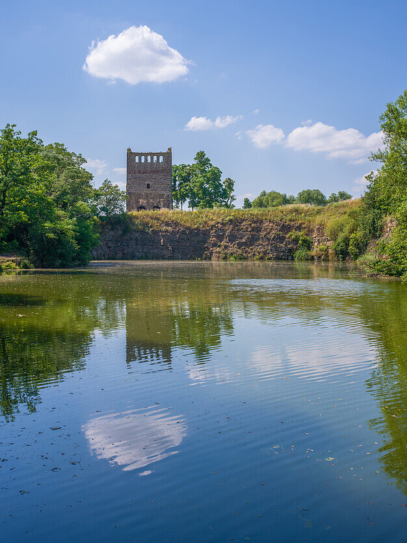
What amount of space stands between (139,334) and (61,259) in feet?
95.3

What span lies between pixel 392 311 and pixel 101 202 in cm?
4650

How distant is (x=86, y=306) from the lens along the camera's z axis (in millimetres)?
15111

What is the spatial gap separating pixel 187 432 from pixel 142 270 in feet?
102

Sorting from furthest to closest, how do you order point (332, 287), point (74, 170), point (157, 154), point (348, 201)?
point (157, 154) → point (348, 201) → point (74, 170) → point (332, 287)

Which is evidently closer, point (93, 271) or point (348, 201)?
point (93, 271)

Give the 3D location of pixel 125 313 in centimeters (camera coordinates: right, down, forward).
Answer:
(-225, 120, 1373)

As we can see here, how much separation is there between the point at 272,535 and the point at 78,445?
2.27 m

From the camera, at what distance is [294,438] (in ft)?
16.9

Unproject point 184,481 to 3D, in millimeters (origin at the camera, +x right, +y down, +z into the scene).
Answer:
(-163, 1799, 4209)

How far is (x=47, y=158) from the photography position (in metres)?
44.1

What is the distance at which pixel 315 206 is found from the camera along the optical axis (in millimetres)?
60340

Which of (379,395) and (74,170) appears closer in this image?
(379,395)

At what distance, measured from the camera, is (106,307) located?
1487 cm

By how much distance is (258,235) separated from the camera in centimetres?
6168

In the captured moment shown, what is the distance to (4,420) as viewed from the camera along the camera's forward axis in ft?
18.2

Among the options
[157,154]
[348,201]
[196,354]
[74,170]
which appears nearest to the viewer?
[196,354]

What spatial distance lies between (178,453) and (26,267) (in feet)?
113

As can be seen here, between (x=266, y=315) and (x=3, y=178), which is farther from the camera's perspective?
(x=3, y=178)

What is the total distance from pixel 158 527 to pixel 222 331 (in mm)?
7669

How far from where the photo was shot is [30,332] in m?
10.6

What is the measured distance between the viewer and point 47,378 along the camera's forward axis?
23.7 ft

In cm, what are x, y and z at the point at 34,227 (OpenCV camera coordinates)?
(-1242, -325, 3453)
